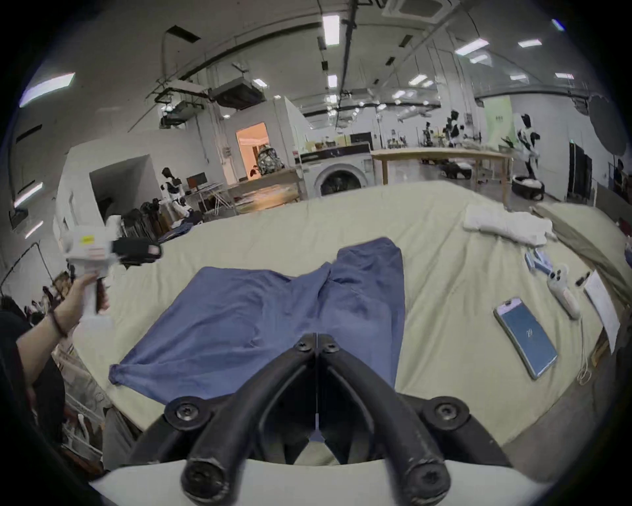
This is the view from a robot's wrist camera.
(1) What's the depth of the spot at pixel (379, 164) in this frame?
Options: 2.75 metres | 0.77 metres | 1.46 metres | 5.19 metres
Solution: 1.46 metres
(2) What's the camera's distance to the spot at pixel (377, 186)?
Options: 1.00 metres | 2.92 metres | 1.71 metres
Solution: 1.00 metres
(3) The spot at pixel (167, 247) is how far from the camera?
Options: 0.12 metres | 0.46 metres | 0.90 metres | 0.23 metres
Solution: 0.90 metres
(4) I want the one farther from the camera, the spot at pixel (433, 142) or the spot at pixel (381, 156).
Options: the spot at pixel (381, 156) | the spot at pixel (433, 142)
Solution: the spot at pixel (433, 142)
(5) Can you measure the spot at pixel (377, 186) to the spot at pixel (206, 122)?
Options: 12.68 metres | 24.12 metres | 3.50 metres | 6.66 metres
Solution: 6.66 metres
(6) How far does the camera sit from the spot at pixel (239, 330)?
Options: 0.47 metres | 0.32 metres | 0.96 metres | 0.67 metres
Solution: 0.32 metres
